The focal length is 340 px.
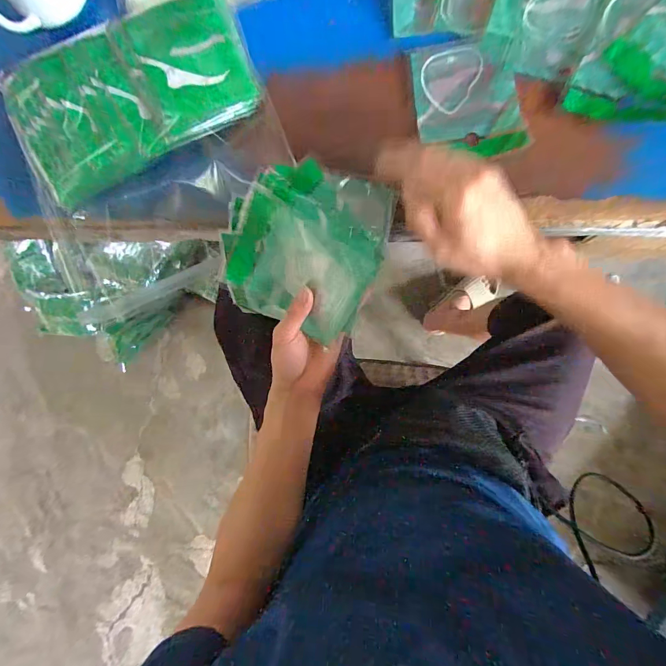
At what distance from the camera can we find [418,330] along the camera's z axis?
3.475 ft

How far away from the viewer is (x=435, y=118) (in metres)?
0.354

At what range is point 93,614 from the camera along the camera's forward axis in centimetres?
113.3

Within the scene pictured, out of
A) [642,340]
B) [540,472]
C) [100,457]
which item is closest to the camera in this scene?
[642,340]

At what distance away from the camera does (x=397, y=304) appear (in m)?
1.074

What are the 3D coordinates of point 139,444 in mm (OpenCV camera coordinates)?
(-640, 367, 1149)

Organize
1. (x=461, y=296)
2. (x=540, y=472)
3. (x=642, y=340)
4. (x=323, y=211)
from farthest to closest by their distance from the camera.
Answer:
(x=461, y=296), (x=540, y=472), (x=323, y=211), (x=642, y=340)

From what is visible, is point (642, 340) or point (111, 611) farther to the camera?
point (111, 611)

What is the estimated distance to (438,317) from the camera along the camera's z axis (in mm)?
1021

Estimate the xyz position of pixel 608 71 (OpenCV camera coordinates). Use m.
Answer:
(0.272, -0.258, 0.329)

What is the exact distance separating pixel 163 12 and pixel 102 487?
1264mm

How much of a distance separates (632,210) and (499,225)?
17.7 centimetres

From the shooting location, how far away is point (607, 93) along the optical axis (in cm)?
32.9

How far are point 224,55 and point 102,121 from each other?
0.151m

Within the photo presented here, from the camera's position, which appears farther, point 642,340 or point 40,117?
point 40,117

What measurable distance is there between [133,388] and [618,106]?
4.262 feet

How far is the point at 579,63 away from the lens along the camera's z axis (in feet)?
1.094

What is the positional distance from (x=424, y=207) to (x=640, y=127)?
24.1cm

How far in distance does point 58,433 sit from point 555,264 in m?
1.339

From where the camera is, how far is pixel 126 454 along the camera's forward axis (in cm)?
114.5

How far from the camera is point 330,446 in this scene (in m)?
0.417

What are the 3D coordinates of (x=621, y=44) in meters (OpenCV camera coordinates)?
(0.282, -0.281, 0.324)

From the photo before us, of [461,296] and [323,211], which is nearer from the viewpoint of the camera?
[323,211]
